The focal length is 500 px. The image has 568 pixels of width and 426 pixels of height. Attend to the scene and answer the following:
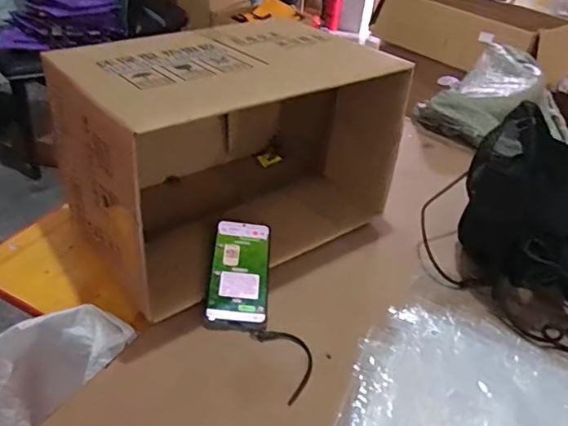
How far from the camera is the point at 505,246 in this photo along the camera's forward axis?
0.701 m

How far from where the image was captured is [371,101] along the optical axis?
759 millimetres

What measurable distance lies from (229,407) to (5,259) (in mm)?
380

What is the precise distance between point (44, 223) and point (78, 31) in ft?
4.497

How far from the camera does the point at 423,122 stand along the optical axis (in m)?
1.151

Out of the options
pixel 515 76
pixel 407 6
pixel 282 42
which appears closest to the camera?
pixel 282 42

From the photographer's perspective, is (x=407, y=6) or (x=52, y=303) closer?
(x=52, y=303)

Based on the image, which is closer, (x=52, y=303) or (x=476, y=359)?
(x=476, y=359)

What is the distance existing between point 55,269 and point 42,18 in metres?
1.587

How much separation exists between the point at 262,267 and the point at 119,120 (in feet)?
0.899

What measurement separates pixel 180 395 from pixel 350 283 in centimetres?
27.3

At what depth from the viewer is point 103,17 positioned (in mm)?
1857

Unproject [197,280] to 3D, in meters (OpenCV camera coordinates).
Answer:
(-0.112, 0.087, 0.641)

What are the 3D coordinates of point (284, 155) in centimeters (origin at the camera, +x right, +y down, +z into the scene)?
(0.1, -10.8, 93.0)

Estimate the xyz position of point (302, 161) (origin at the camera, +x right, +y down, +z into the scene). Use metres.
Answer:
(0.034, -0.096, 0.917)

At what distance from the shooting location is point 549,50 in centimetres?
241.0

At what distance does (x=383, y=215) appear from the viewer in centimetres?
81.8

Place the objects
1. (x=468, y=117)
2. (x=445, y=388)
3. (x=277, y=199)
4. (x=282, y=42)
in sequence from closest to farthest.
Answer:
1. (x=445, y=388)
2. (x=282, y=42)
3. (x=277, y=199)
4. (x=468, y=117)

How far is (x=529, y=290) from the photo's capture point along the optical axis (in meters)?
0.710

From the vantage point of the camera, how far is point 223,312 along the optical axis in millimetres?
601

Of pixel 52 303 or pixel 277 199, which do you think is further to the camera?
pixel 277 199

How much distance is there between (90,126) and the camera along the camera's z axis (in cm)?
54.8

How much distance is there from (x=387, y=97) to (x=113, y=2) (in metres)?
1.530
